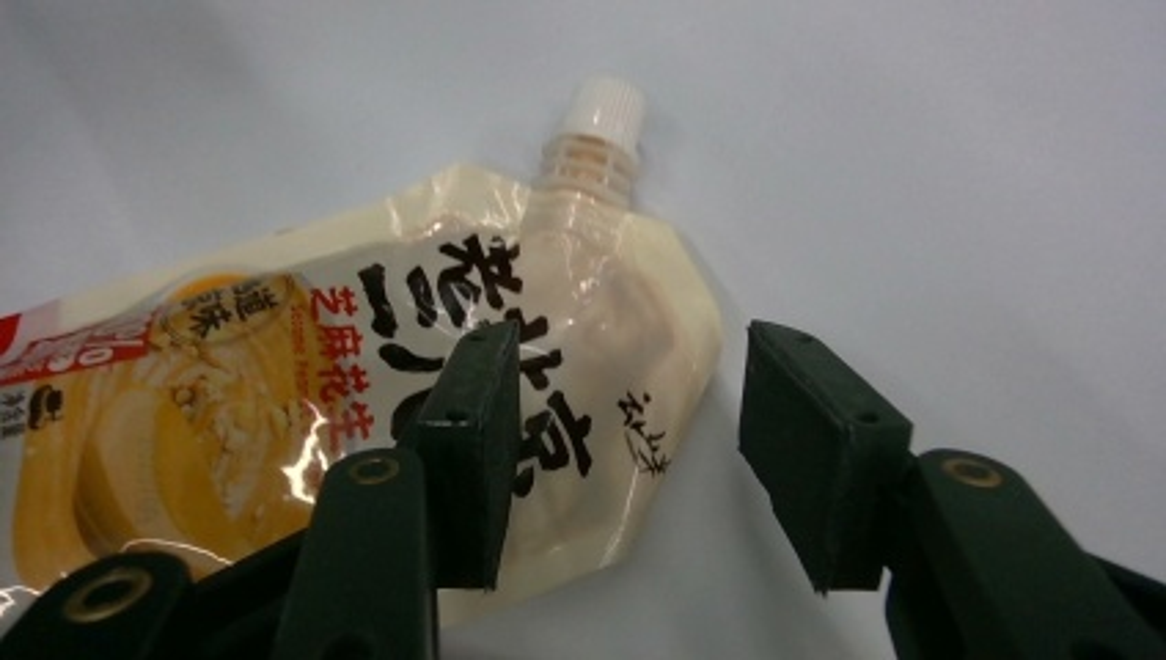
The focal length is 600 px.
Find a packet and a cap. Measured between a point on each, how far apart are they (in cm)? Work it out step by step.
Packet: at (204, 378), depth: about 10.8 cm
Cap: at (606, 116), depth: about 12.6 cm
Offset across the image: about 9.1 cm
Depth offset = 12.6 - 10.8 = 1.8 cm
Total distance = sqrt(offset across the image^2 + depth offset^2) = sqrt(9.1^2 + 1.8^2) = 9.3 cm
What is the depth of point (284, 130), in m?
0.15
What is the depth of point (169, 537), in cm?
9.4
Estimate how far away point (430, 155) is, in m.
0.15
